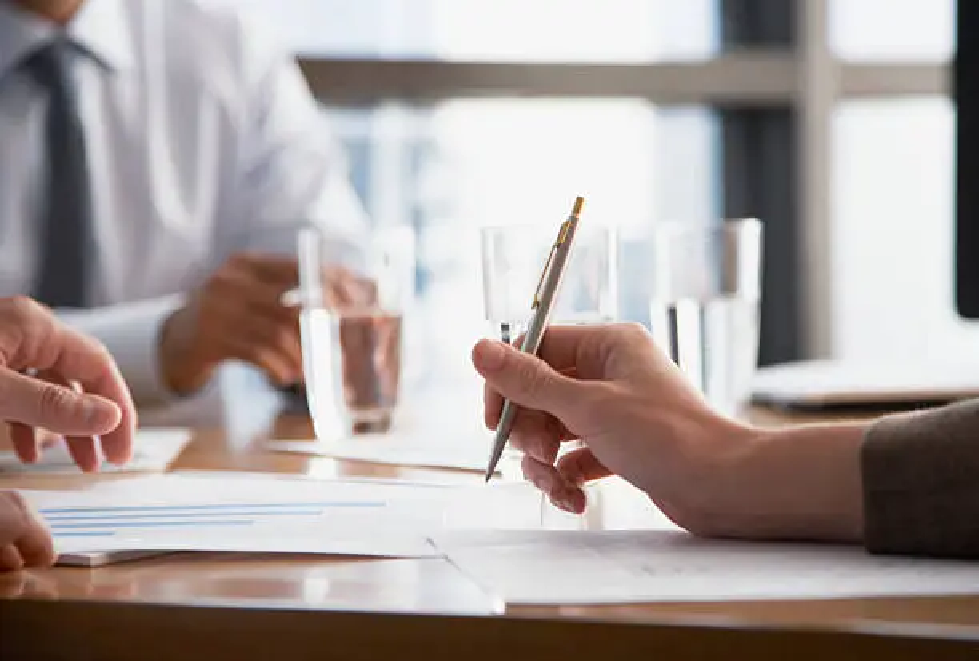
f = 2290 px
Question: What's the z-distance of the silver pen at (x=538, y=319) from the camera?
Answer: 1024 millimeters.

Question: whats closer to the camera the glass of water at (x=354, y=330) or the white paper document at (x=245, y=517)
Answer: The white paper document.

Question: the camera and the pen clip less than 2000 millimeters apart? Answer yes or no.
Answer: Yes.

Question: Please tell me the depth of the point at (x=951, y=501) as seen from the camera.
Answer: 923 millimeters.

